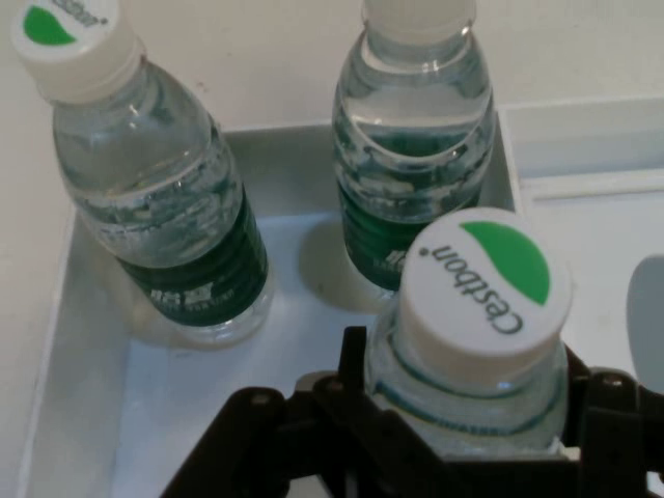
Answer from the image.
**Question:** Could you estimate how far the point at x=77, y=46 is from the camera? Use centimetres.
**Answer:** 17.0 centimeters

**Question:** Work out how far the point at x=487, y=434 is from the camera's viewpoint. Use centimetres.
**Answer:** 14.1 centimeters

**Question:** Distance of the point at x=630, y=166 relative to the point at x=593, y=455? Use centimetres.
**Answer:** 25.5 centimeters

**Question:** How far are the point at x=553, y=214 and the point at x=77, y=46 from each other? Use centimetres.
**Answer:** 19.2 centimeters

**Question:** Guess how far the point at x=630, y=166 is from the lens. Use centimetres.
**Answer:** 32.2 centimeters

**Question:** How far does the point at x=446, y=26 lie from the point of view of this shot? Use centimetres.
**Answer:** 18.1 centimeters

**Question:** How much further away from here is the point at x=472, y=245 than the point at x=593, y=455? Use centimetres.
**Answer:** 3.1 centimeters

